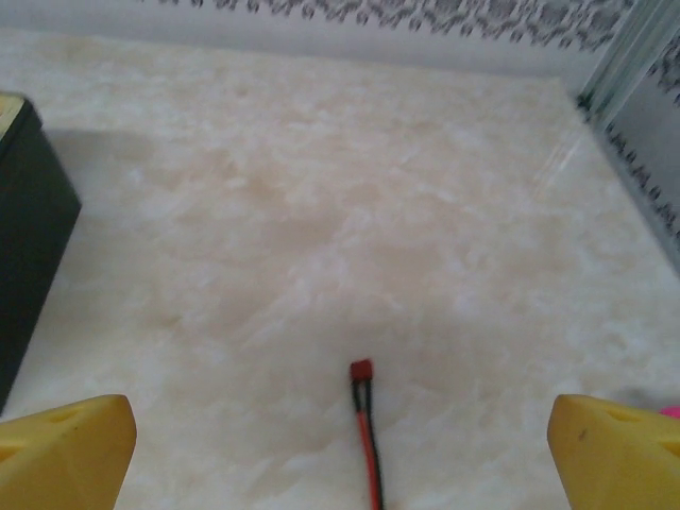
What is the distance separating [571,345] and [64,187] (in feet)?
1.188

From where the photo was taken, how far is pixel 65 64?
416mm

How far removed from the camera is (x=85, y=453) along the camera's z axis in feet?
0.251

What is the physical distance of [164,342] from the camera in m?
0.253

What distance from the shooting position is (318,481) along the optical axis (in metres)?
0.217

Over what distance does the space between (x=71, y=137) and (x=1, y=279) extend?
18.5cm

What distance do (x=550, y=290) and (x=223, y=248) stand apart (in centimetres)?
24.3

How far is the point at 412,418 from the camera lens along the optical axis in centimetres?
24.3

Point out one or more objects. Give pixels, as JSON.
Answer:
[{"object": "thin red-and-black wire", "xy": [363, 426]}]

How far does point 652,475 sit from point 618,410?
18mm

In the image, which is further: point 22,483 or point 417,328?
point 417,328

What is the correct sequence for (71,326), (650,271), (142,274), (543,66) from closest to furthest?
(71,326) → (142,274) → (650,271) → (543,66)

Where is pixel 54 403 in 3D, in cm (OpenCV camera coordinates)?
(-15.6, 7.8, 22.6)

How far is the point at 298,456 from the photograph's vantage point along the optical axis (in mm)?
223

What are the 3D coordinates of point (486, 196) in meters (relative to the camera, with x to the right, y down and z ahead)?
(0.128, -0.056, 0.365)

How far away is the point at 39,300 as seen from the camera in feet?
0.835

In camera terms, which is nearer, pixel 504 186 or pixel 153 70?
pixel 504 186

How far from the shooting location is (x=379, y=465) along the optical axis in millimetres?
214
